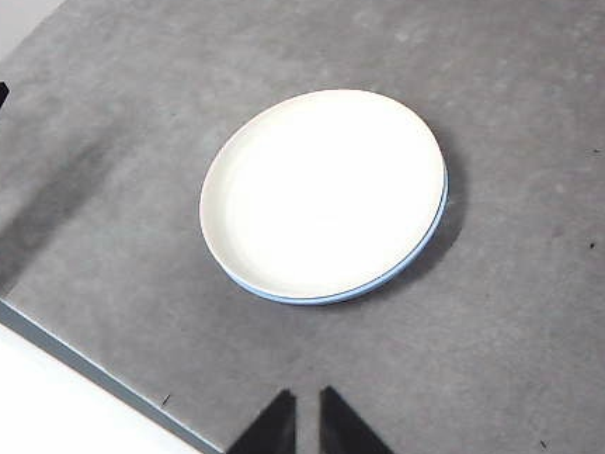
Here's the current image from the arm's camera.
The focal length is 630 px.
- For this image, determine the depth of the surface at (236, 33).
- Close to 727 mm.
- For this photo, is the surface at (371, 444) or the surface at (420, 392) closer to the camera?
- The surface at (371, 444) is closer.
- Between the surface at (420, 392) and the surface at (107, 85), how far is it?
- I'd say 522 mm.
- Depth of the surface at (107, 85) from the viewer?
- I'd say 743 mm.
